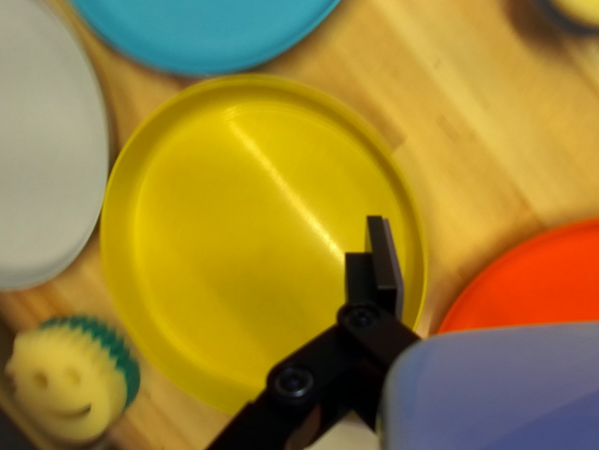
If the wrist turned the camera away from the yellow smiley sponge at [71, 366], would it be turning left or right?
Right.
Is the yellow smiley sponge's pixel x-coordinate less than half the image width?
Yes.
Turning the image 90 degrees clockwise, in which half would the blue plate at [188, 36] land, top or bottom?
Top.
